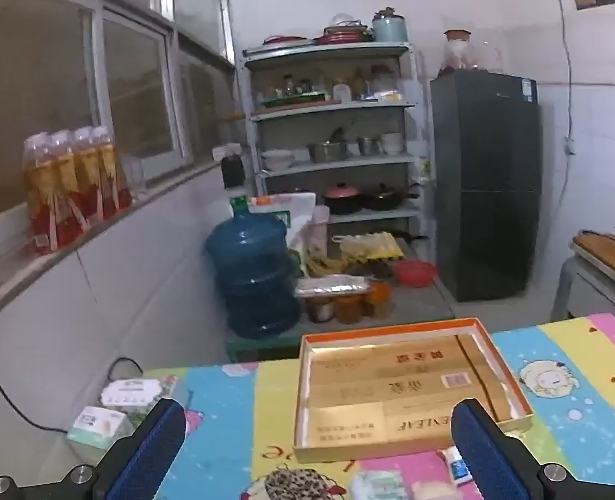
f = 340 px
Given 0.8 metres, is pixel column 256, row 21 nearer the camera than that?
no
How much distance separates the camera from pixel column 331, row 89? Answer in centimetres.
approximately 181.1 centimetres
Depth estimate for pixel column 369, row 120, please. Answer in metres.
approximately 1.887 metres
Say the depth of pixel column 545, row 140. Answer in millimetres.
approximately 1496 millimetres
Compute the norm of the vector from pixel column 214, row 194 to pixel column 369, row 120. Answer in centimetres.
approximately 110.7 centimetres
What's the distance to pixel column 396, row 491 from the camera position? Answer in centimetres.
approximately 24.0 centimetres
